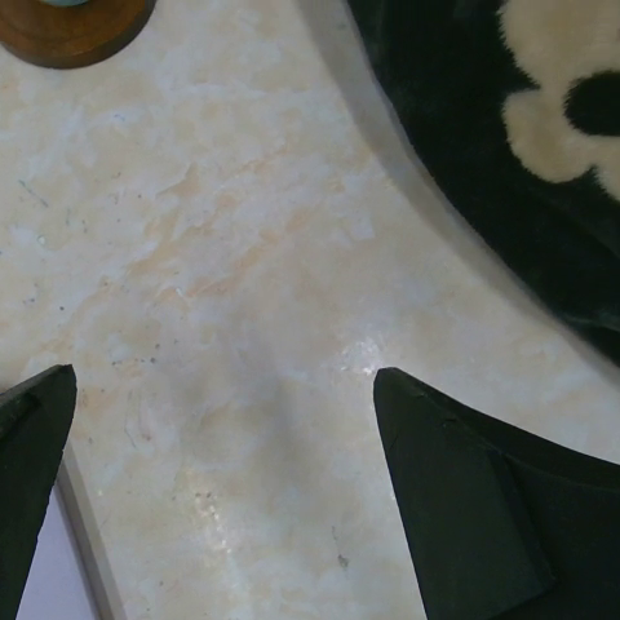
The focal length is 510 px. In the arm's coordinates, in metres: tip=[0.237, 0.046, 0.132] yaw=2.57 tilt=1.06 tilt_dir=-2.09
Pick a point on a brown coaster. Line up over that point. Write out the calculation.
Brown coaster: pixel (58, 38)
Going straight down, the gripper lands at: (249, 395)
Offset right in the image ~ -0.108 m
Offset up in the image ~ 0.201 m
Image right, in the arm's axes = (cos(yaw), sin(yaw)) = (cos(2.57), sin(2.57)) = (-0.841, 0.541)
Image up, in the arm's axes = (-sin(yaw), cos(yaw)) = (-0.541, -0.841)
Move = offset right * image right + offset up * image up = -0.108 * (-0.841, 0.541) + 0.201 * (-0.541, -0.841) = (-0.018, -0.227) m
New position = tip + move = (0.237, 0.046) + (-0.018, -0.227) = (0.219, -0.181) m
Distance to move = sqrt((-0.018)**2 + (-0.227)**2) = 0.228 m
Already lined up (within 0.02 m)? 0.228 >= 0.02, so no
